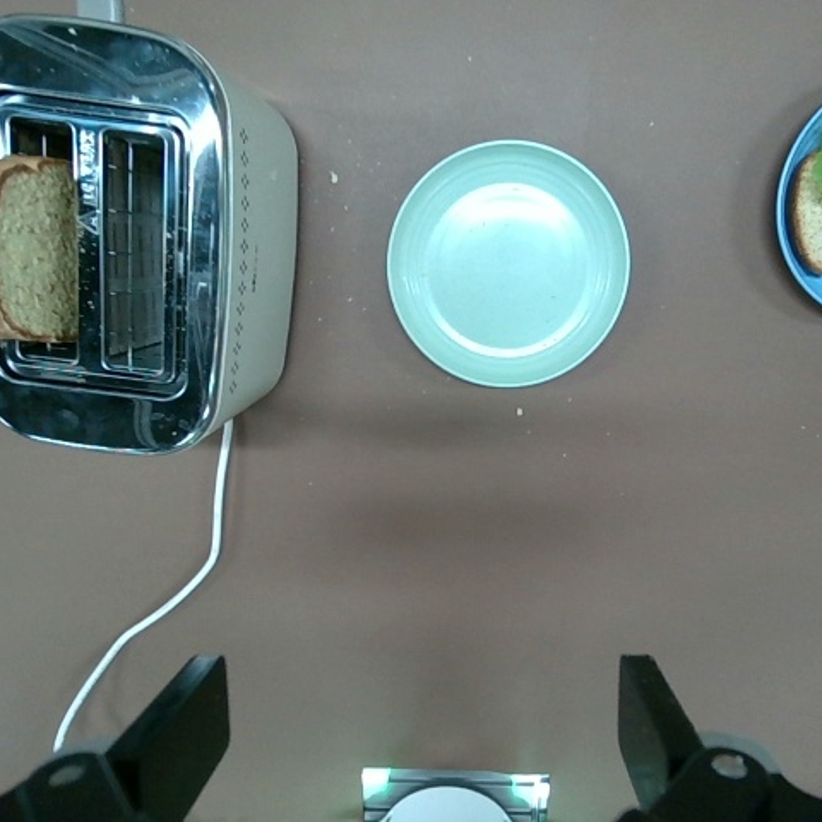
* **tool-frame planar TCP move to the toaster:** left by 15 centimeters and up by 19 centimeters
* **depth to the toaster:** 37 centimeters
